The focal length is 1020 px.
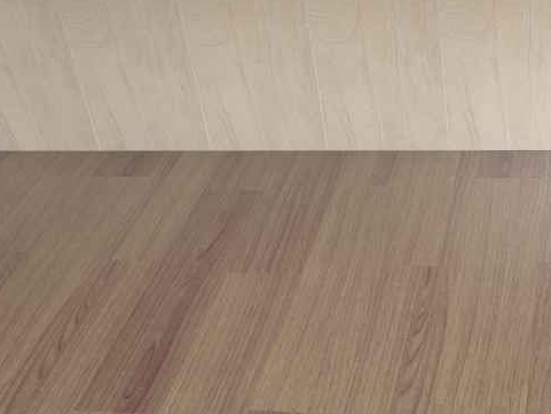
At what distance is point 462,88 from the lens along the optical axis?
234cm

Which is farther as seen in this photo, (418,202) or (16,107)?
(16,107)

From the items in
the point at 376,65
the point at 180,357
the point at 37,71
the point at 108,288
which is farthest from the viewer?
the point at 37,71

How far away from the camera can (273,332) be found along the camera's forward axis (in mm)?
1953

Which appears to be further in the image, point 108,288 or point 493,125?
point 493,125

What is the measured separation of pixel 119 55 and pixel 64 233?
463 millimetres

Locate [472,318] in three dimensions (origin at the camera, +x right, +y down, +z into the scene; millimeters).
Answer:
(372, 210, 1889)

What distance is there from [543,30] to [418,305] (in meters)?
0.71

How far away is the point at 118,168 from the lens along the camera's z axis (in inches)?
103

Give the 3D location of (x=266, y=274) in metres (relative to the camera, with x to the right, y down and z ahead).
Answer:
(-0.02, 0.14, 2.12)

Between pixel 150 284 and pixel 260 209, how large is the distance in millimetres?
332

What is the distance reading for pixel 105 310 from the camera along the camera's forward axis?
210 cm

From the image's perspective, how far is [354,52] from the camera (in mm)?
2361

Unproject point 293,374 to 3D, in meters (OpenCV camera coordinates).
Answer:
(0.03, 0.30, 1.84)

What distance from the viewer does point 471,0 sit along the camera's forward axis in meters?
2.22

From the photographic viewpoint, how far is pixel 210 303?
2.06 meters

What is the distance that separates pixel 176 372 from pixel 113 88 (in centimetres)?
94

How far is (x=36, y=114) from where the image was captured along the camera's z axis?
2.69 metres

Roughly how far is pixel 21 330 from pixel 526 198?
1.10m

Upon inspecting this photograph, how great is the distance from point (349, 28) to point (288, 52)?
0.17 metres

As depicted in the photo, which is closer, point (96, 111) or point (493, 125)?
point (493, 125)

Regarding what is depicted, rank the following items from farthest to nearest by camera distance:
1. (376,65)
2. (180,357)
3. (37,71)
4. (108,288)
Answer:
(37,71)
(376,65)
(108,288)
(180,357)

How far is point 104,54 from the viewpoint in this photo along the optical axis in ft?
8.34
